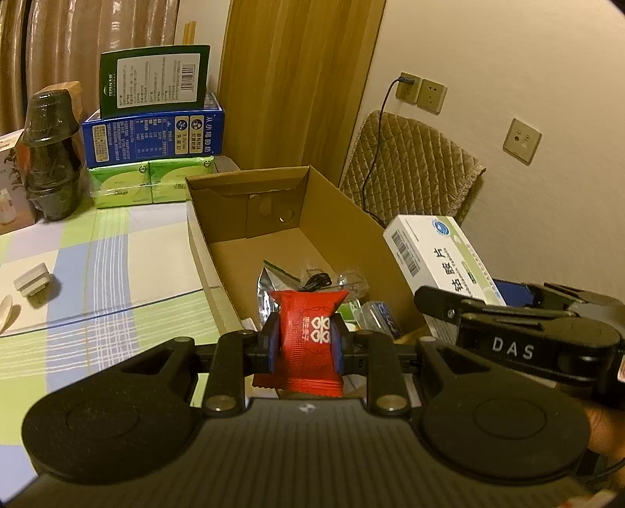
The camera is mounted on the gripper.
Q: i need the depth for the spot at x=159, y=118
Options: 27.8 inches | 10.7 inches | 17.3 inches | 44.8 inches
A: 17.3 inches
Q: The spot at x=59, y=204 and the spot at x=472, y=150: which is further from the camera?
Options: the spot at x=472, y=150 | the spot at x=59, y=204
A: the spot at x=472, y=150
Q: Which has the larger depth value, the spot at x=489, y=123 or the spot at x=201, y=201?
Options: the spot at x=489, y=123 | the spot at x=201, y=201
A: the spot at x=489, y=123
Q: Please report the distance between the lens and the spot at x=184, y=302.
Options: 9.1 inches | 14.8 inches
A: 14.8 inches
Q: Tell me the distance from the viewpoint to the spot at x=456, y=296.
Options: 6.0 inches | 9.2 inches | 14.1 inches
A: 6.0 inches
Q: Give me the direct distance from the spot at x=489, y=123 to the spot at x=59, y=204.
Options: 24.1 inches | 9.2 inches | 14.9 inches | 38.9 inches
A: 38.9 inches
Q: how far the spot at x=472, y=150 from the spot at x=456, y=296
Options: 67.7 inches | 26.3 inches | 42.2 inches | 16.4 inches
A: 26.3 inches
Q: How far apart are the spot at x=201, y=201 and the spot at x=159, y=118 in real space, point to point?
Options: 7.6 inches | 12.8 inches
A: 7.6 inches
